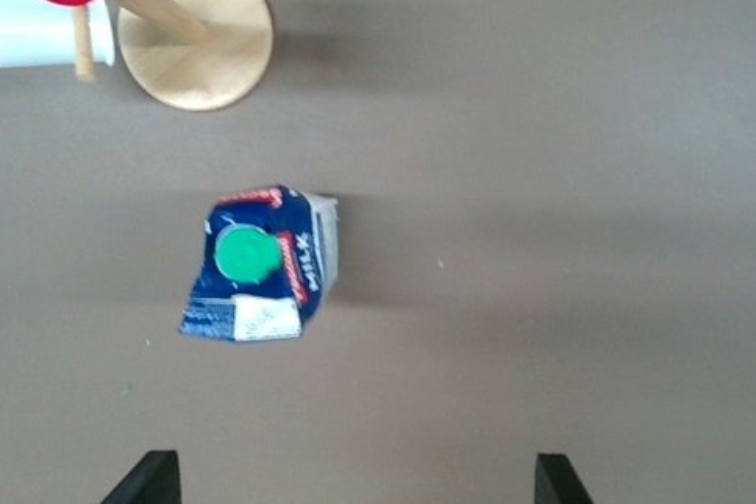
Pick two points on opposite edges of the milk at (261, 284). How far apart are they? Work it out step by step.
Real span ≈ 10.0 cm
Opposite edges: (248, 340), (286, 185)
Apparent span = √((286 - 248)² + (340 - 185)²) = 160 px
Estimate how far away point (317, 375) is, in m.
0.55
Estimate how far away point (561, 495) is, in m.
0.13
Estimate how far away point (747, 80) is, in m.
0.52
